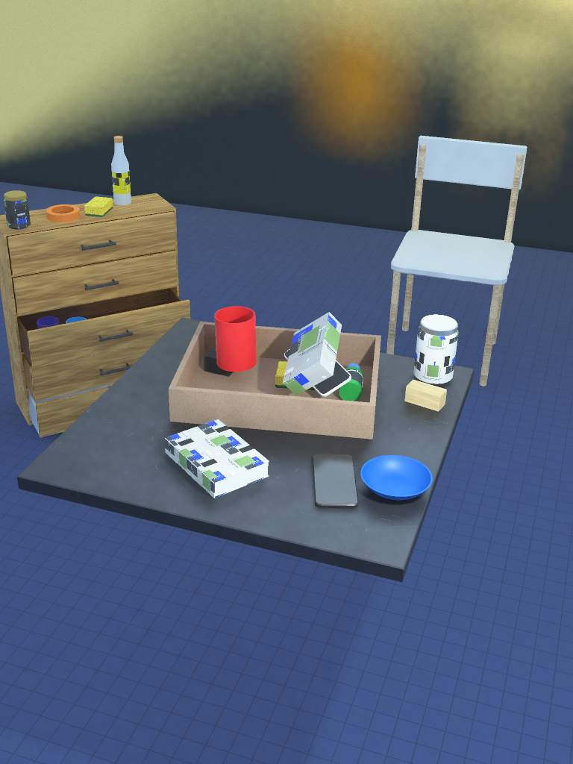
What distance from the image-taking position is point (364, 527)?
1.566 metres

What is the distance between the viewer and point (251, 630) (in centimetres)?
250.0

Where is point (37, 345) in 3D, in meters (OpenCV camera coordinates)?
(-0.824, -0.120, 3.090)

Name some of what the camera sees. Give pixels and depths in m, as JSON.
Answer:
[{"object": "box", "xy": [312, 354], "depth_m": 1.829}, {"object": "phone", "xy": [334, 481], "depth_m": 1.665}]

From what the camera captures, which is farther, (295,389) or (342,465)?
(295,389)

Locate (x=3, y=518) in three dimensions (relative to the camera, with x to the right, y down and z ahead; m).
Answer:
(-0.877, 0.424, 2.889)

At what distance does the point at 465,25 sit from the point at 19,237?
2.670m

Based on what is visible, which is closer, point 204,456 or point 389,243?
point 204,456

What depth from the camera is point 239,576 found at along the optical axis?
2687mm

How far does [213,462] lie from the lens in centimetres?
166.3

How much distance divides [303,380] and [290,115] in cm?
352.3

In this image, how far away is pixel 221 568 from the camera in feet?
8.900

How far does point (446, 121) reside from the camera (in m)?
4.819

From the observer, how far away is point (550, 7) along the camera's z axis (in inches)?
174.50

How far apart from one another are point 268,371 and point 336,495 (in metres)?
0.470

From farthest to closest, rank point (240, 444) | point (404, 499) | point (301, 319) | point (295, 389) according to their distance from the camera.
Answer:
point (301, 319) > point (295, 389) > point (240, 444) > point (404, 499)

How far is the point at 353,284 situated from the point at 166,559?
7.039 ft

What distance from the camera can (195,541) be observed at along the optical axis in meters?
2.818
